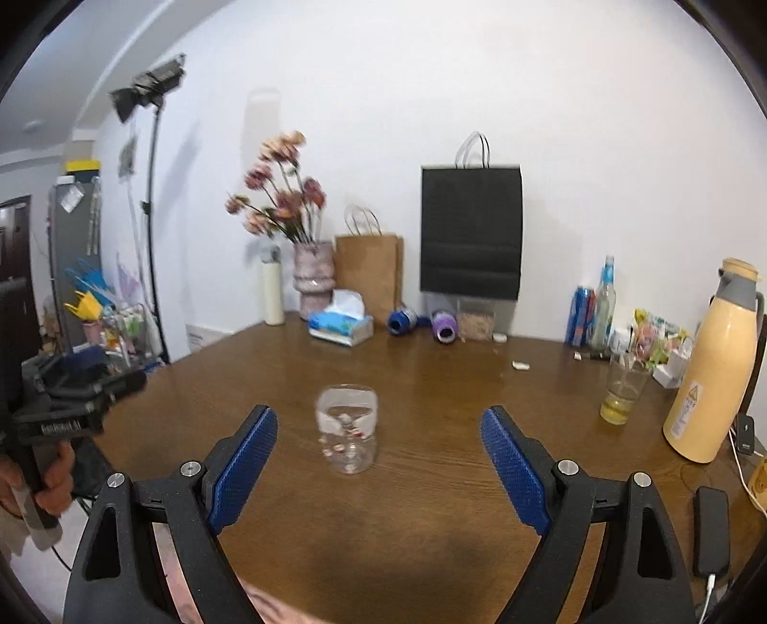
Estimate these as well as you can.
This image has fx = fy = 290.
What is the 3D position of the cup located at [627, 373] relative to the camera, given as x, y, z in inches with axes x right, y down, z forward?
(15.7, 3.0, 13.4)
